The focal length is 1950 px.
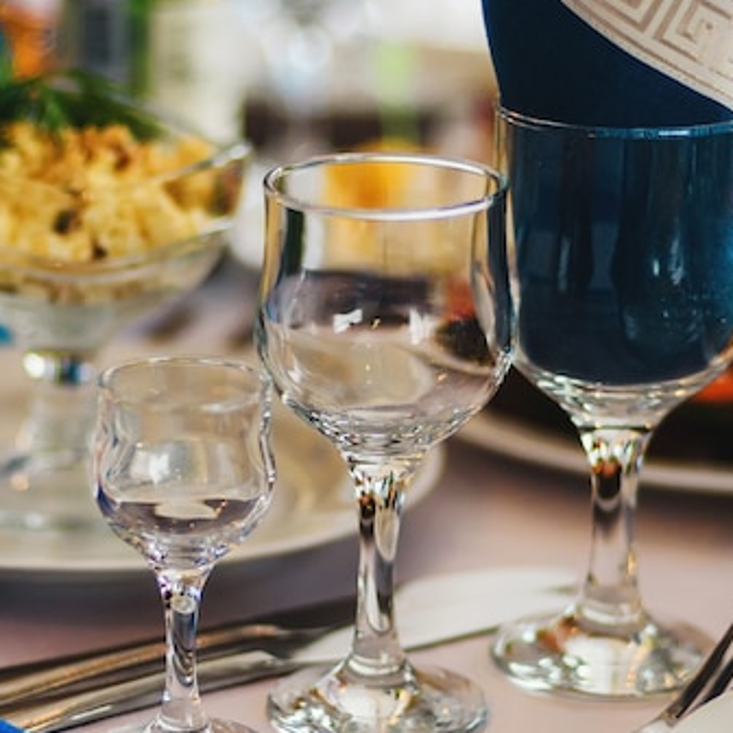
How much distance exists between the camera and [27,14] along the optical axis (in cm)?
140

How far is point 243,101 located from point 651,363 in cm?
87

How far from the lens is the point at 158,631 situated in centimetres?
78

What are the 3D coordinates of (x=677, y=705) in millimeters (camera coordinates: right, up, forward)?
(109, -119, 684)

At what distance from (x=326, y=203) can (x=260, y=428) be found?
0.09 metres

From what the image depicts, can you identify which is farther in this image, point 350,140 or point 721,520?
point 350,140

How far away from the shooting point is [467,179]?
687mm

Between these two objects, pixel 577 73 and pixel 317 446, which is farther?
pixel 317 446

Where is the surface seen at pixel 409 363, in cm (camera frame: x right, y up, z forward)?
(1, 0, 66)

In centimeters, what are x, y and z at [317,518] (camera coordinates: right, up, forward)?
(-2, -7, 85)

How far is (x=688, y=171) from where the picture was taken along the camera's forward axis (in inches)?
26.7

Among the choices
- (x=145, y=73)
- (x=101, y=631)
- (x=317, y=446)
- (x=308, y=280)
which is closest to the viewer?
(x=308, y=280)

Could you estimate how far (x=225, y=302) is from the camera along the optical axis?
48.4 inches

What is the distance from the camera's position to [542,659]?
740mm

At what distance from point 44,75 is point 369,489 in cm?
31

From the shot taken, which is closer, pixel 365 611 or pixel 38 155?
pixel 365 611

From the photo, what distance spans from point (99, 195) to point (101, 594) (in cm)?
17

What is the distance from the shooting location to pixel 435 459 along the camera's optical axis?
2.96 ft

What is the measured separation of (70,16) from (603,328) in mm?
689

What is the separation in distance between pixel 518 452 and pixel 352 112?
2.21 ft

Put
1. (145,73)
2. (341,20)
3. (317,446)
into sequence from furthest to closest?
(341,20) > (145,73) > (317,446)

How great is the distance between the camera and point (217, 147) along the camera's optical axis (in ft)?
3.04

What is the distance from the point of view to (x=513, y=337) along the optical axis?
68 centimetres
